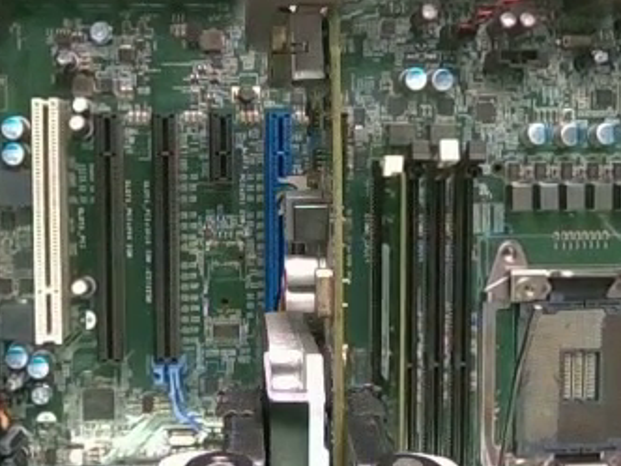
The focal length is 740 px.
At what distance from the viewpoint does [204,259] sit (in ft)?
0.885

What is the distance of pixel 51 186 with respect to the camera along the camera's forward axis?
24.9cm

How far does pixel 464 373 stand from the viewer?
0.935ft

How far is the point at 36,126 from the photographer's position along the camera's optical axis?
9.62 inches

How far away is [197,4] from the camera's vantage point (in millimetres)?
261

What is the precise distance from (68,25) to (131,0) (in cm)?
2.5

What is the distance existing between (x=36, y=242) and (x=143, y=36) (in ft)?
0.271

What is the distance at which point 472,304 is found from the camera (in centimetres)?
28.3

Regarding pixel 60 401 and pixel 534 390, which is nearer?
pixel 60 401

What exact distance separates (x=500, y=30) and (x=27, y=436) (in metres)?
0.228

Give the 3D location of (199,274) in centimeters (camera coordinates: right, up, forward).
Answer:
(-4.1, -1.5, 27.0)

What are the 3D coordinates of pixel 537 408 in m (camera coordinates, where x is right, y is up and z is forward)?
(0.086, -0.066, 0.290)

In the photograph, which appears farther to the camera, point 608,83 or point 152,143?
point 608,83

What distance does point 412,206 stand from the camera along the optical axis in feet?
0.897

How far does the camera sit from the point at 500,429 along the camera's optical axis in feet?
0.950

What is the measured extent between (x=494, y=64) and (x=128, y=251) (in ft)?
0.490

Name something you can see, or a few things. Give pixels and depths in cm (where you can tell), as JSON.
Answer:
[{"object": "gpu", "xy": [333, 292]}, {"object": "open CPU socket", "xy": [578, 365], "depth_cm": 29.1}, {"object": "motherboard", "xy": [163, 105], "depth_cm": 26.3}]
